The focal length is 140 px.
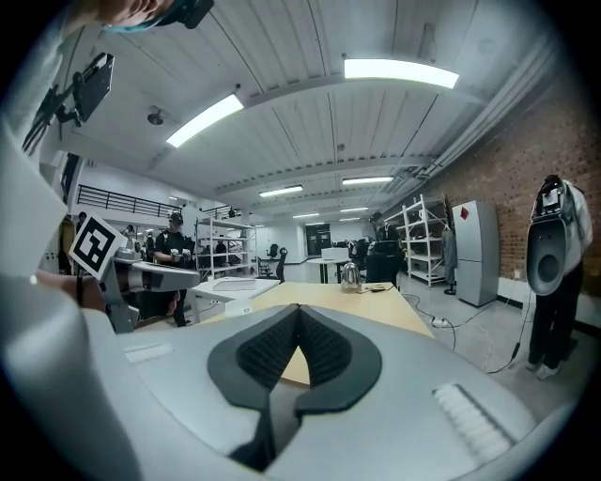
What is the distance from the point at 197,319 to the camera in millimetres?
1177

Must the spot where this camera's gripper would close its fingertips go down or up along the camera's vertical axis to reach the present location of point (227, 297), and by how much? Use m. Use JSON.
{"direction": "down", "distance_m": 0.410}

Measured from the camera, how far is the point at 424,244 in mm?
3162

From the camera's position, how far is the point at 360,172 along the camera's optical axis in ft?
10.840

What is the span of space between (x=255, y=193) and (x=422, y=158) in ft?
15.052

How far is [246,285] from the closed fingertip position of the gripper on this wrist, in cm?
128.5

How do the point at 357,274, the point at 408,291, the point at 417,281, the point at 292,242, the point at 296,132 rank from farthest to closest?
the point at 292,242
the point at 417,281
the point at 408,291
the point at 296,132
the point at 357,274

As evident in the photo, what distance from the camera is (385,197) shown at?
15.415 feet

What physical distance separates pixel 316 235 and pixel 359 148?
383.8 centimetres

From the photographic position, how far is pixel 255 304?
0.831 meters

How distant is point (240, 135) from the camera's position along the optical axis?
187.9 centimetres

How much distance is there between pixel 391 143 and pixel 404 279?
3.349 meters

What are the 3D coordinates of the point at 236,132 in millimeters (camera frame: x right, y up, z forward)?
(-1012, 1586, 1801)

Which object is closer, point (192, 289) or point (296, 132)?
point (192, 289)

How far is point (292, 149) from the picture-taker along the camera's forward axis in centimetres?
240.1

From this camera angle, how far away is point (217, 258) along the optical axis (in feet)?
11.731

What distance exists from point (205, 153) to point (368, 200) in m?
5.186

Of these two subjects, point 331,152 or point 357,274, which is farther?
point 331,152

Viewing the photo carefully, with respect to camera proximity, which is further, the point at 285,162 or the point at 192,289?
the point at 285,162

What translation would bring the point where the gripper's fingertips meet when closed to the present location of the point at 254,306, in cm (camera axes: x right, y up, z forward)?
(-28.8, -38.9, 69.5)

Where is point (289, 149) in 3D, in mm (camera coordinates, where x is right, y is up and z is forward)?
(-221, 1588, 2396)

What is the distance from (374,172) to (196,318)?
4.433 metres

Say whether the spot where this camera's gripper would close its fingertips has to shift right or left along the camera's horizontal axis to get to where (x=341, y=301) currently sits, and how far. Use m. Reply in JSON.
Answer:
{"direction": "right", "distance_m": 0.254}

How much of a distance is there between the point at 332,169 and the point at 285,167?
3.468 feet

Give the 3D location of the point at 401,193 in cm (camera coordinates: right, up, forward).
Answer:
(335.9, 142.8, 410.5)

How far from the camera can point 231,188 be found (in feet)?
11.459

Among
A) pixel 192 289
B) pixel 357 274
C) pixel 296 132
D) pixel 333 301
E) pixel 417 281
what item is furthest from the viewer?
pixel 417 281
